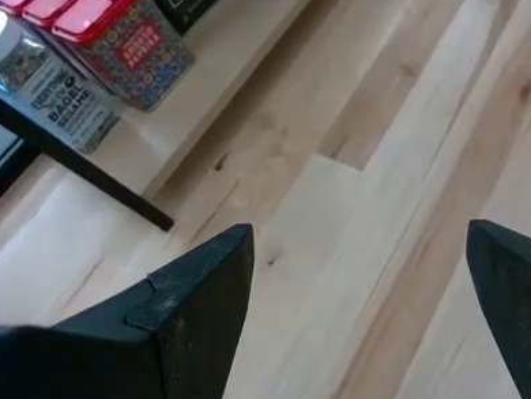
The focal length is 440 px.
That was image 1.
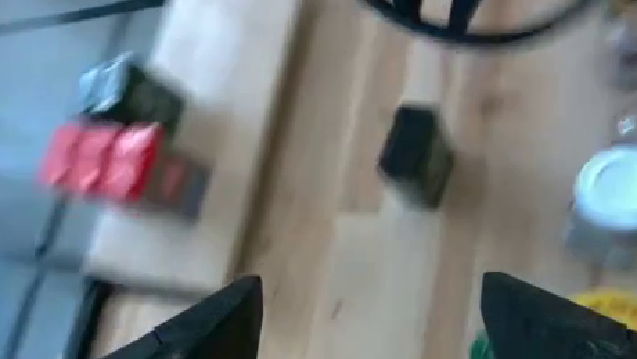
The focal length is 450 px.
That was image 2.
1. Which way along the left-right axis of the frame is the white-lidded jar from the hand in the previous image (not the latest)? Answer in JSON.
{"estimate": "left"}
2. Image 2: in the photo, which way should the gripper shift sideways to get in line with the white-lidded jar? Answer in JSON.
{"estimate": "right"}
